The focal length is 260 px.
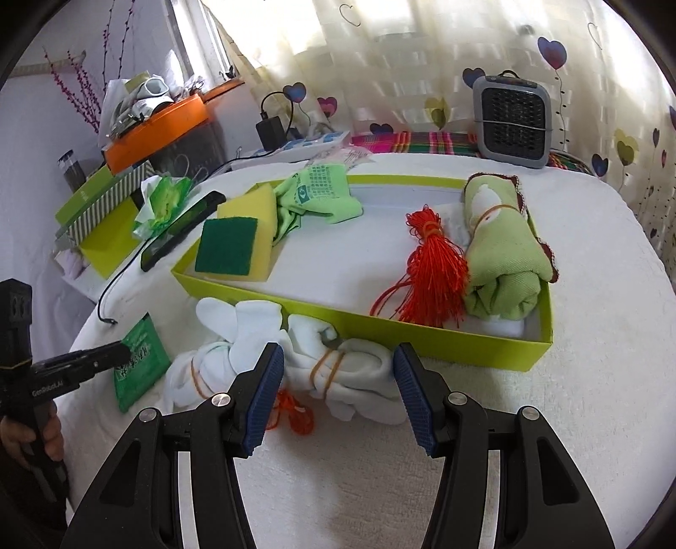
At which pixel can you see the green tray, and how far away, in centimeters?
(465, 342), 10.9 centimeters

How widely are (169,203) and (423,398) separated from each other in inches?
19.45

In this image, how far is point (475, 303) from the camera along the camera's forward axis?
0.441 feet

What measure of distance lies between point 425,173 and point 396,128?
228 mm

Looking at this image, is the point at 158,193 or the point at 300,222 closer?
the point at 300,222

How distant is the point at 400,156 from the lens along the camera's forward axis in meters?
0.339

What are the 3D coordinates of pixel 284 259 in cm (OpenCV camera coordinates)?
(-4.4, -2.0, 21.9)

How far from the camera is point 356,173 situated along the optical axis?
1.011 ft

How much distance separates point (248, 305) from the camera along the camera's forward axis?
0.453ft

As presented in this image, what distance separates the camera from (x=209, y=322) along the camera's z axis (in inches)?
5.84

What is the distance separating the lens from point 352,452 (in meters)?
0.111

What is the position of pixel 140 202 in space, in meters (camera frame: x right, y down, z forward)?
(-0.382, -0.156, 0.383)

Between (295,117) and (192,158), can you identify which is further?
(192,158)

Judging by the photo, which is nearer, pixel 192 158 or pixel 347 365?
pixel 347 365

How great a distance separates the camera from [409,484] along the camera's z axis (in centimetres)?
9.2

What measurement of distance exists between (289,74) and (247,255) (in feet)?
1.412

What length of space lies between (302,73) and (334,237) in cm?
40.7

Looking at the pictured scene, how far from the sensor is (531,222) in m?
0.140
